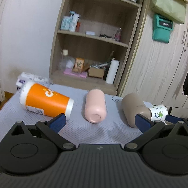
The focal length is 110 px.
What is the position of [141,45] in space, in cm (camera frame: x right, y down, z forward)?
(27.9, -28.7, 54.7)

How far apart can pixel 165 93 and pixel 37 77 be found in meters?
1.089

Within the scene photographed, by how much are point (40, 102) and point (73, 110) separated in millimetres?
115

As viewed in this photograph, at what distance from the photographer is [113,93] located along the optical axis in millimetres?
742

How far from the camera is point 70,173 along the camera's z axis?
4.0cm

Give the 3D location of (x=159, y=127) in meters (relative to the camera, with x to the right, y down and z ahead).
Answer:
(0.055, 0.029, 0.076)

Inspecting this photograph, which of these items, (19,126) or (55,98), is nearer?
(19,126)

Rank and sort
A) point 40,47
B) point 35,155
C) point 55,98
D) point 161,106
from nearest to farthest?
point 35,155
point 55,98
point 161,106
point 40,47

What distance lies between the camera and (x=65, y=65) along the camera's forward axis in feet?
2.700

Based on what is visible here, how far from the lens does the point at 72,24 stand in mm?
570

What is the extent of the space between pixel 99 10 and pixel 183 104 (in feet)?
3.951

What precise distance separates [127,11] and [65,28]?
498 millimetres

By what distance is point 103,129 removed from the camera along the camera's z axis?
0.287 meters

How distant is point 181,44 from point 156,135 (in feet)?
2.703

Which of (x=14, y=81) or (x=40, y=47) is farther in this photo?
(x=14, y=81)

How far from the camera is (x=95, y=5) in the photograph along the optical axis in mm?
669

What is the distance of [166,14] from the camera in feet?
1.209

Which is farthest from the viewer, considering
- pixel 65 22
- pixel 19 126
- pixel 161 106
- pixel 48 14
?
pixel 48 14

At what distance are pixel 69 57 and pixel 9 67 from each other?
0.821m

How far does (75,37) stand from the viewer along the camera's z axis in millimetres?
806

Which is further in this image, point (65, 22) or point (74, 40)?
point (74, 40)

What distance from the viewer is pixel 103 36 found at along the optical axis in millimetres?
717

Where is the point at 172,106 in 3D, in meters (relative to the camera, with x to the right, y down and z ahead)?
(0.727, 0.126, 0.803)
